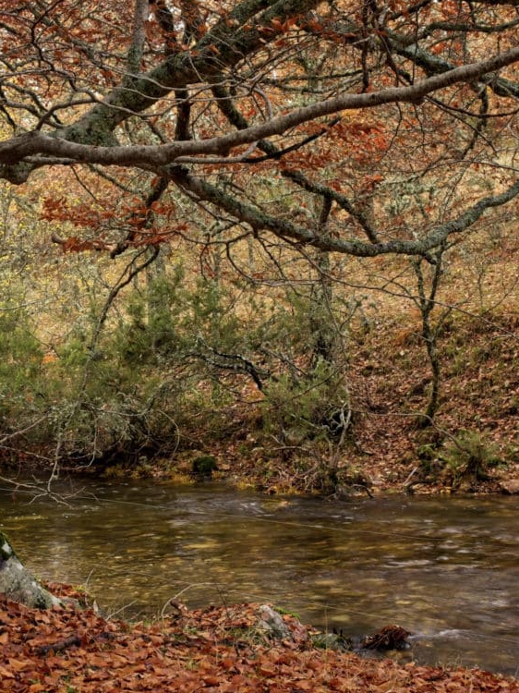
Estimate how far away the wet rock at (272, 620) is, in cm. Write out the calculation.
Edge pixels: (257, 614), (292, 633)
Real span ~ 31.7 cm
Span in pixels = sqrt((292 - 257)**2 + (633 - 614)**2) = 40 px
Focal length ~ 750 px
Depth = focal length * real span / span in pixels = 750 * 31.7 / 40 = 594.4 cm
